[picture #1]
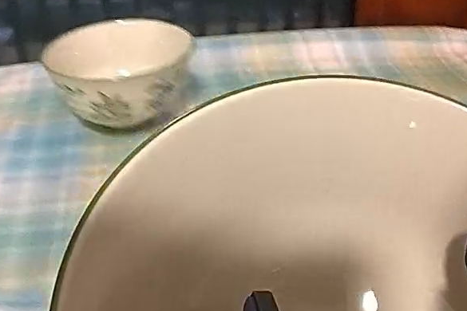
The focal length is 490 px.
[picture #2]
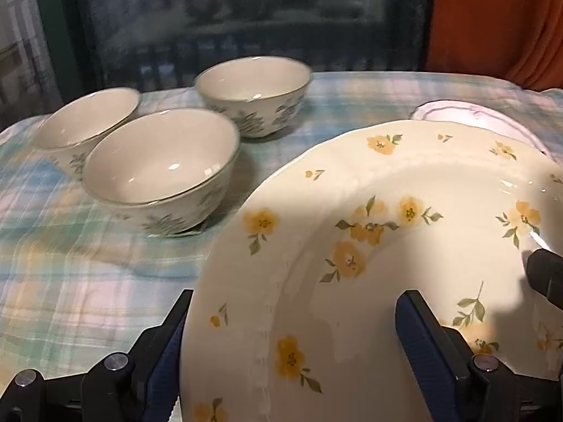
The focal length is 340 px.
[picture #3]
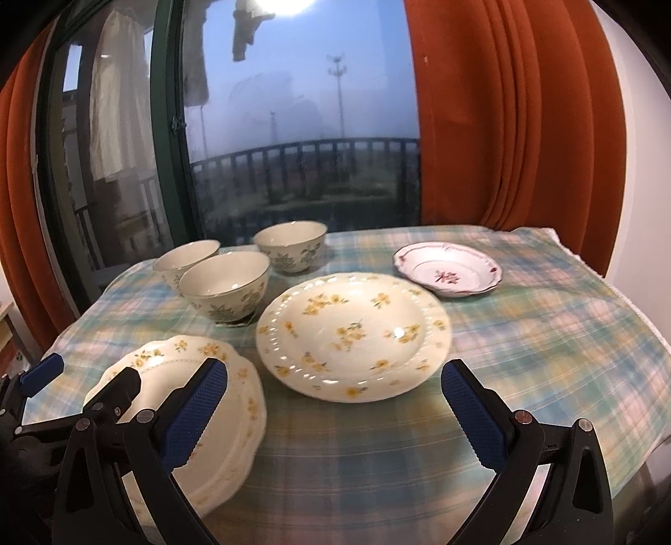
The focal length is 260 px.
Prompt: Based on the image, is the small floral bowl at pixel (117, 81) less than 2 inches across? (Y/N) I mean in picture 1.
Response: N

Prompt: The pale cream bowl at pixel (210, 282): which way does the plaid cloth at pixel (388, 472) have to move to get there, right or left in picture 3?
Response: left

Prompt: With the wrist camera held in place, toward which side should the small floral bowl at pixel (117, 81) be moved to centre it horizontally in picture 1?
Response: right

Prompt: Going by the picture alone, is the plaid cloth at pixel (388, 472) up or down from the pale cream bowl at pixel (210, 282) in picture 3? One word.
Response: down

